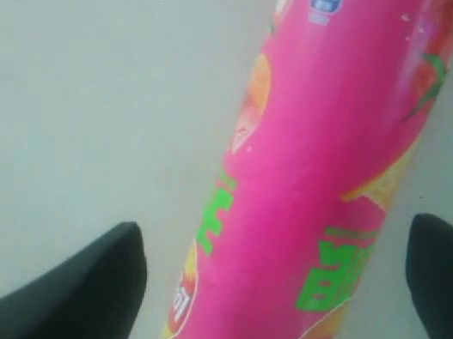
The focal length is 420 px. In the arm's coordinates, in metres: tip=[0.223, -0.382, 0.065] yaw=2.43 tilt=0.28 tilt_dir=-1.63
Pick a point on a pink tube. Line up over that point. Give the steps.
Pink tube: at (327, 155)
Going straight down, the gripper lands at: (280, 280)
Error right in the image ≈ 0.013 m
Error up in the image ≈ 0.037 m
Image right, in the arm's axes = (cos(yaw), sin(yaw)) = (cos(2.43), sin(2.43)) = (-0.757, 0.653)
Image up, in the arm's axes = (-sin(yaw), cos(yaw)) = (-0.653, -0.757)
Move = error right × image right + error up × image up = 0.013 × (-0.757, 0.653) + 0.037 × (-0.653, -0.757) = (-0.034, -0.020) m
Goal = tip + move = (0.223, -0.382) + (-0.034, -0.020) = (0.189, -0.402) m
Length of the move = √((-0.034)² + (-0.020)²) = 0.039 m
Lined up already (within 0.02 m)? 0.039 ≥ 0.02, so no
